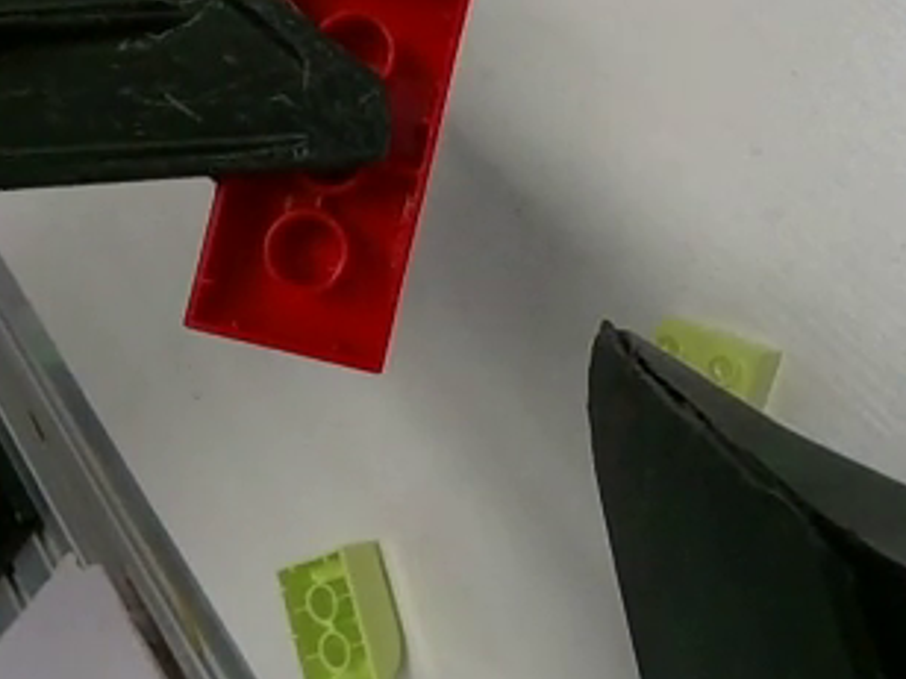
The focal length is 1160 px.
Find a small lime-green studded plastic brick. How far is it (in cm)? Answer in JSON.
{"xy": [342, 612], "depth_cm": 39.2}
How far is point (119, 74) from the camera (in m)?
0.171
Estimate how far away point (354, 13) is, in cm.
17.7
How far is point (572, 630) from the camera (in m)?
0.360
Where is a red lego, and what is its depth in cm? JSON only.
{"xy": [304, 268], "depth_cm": 17.9}
